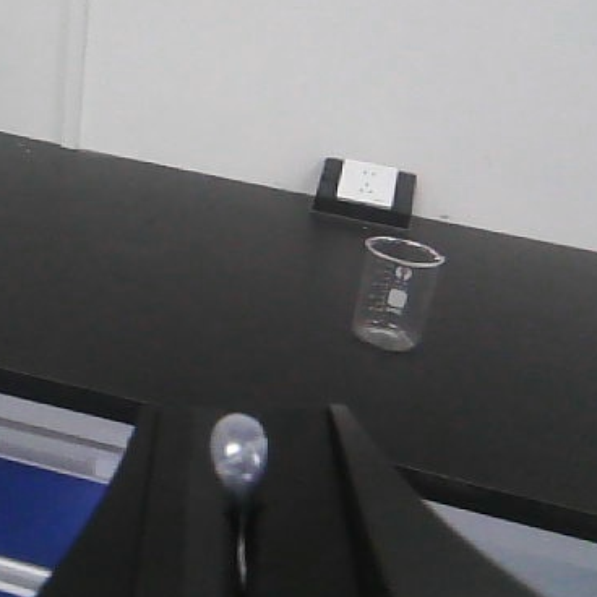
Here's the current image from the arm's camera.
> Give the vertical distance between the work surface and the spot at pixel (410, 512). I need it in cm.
Its height is 29 centimetres.
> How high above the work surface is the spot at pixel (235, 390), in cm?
Its height is 0 centimetres.
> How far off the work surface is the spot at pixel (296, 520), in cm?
It's 28 centimetres up.
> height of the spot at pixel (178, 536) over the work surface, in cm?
It's 28 centimetres up.
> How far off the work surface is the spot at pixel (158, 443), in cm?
It's 28 centimetres up.
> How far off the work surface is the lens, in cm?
The camera is at 34 centimetres.
